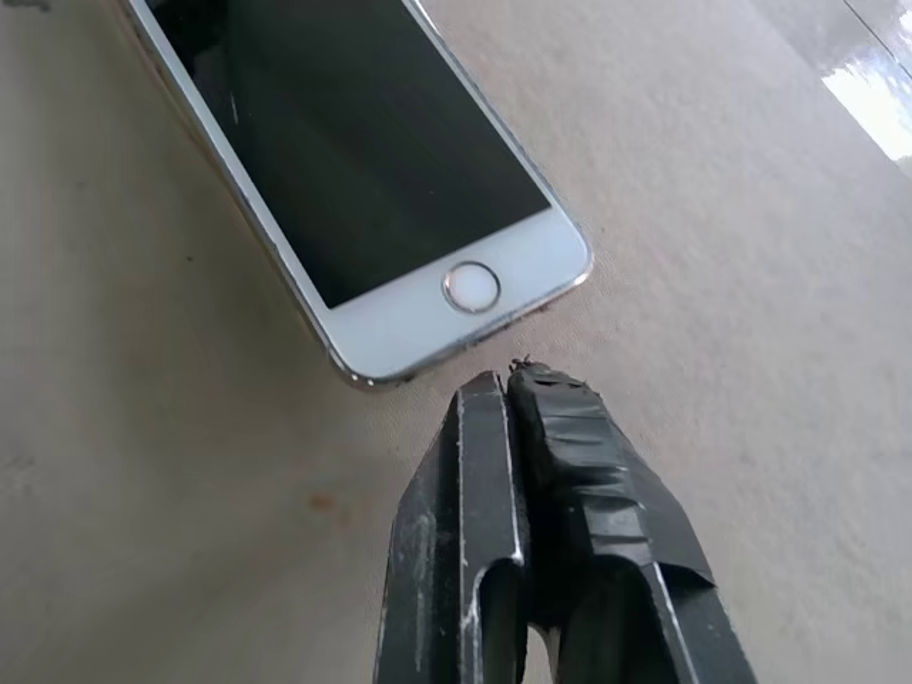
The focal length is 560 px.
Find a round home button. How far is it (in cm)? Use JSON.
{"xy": [470, 284], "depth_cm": 11.1}
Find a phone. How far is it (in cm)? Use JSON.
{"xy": [413, 231], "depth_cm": 11.0}
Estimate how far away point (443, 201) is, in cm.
11.5
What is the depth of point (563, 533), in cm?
6.1
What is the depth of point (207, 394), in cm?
10.1
